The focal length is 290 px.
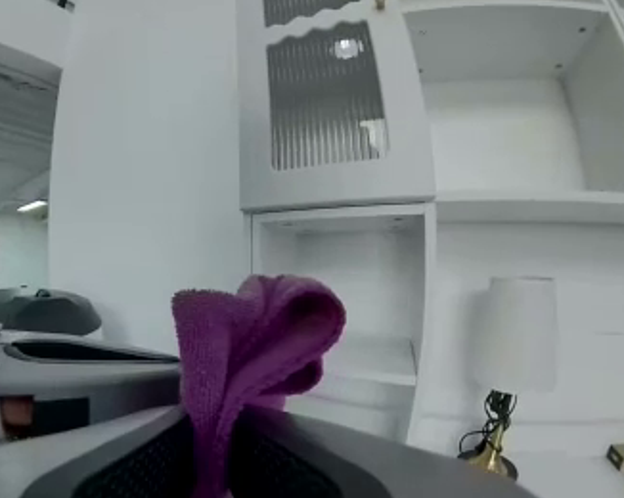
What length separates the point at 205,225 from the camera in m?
0.802

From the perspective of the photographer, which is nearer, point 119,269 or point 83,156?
point 119,269

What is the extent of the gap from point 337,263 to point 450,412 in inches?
16.93

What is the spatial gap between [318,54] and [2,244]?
6.719 metres

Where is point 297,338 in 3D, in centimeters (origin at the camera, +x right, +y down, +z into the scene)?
(-0.4, 3.1, 9.9)

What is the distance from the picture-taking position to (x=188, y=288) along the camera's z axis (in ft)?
2.674

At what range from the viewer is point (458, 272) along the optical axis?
62.8 cm

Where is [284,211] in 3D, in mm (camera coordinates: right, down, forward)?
(-44, -61, 472)

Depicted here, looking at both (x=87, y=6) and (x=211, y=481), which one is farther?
(x=87, y=6)

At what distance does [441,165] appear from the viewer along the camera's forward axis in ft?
2.096

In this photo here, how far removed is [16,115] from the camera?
1490mm

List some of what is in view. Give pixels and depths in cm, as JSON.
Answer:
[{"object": "cloth", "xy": [247, 355], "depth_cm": 9.4}]

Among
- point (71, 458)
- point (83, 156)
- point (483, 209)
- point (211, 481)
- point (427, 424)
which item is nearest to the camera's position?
point (71, 458)

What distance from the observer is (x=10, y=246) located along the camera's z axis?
3.655 m

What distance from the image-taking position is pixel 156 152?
2.845ft

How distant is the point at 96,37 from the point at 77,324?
145.8 cm

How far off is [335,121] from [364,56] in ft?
0.391

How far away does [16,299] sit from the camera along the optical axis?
486 millimetres
